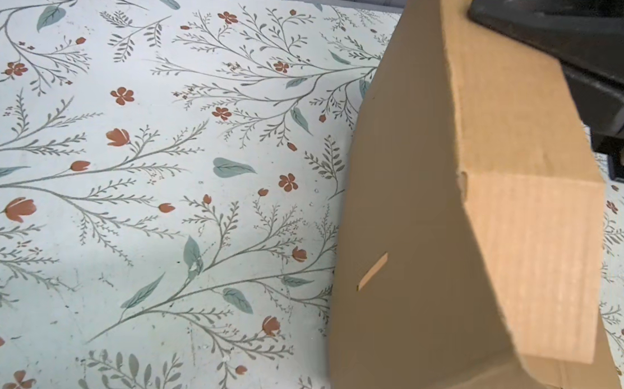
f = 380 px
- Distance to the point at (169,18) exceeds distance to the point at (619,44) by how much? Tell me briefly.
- 23.0 centimeters more distance.
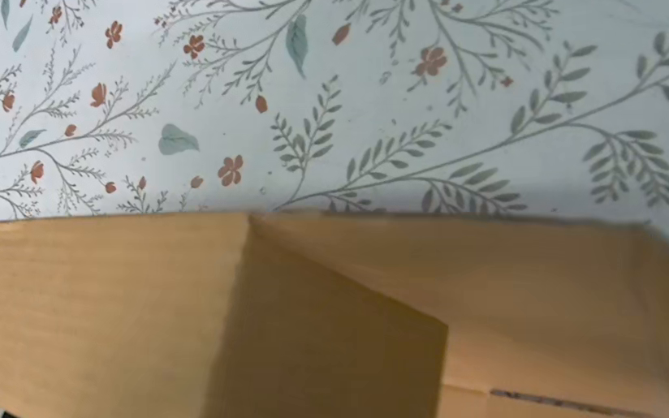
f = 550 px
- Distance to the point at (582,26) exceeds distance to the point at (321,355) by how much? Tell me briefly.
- 15.1 centimeters more distance.
